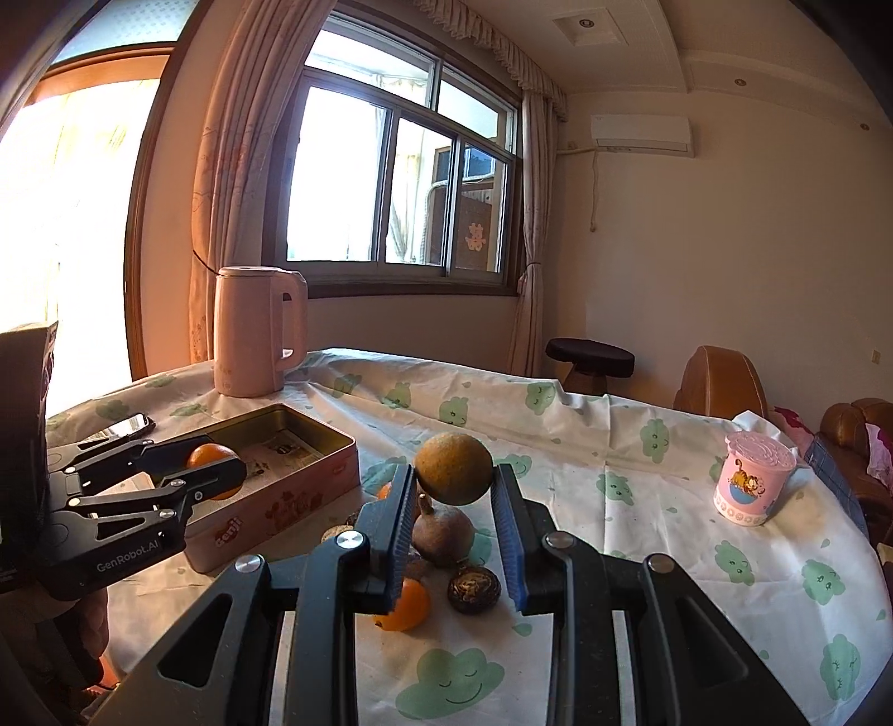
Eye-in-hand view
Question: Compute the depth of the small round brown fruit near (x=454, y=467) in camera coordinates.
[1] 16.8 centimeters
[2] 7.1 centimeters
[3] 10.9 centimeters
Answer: [3]

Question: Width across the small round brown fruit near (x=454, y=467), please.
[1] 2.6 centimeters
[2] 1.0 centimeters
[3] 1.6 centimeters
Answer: [1]

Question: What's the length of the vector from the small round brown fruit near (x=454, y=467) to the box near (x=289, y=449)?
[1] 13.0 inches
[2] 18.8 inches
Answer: [1]

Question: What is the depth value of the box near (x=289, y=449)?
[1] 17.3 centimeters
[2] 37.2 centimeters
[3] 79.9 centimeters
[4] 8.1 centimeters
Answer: [2]

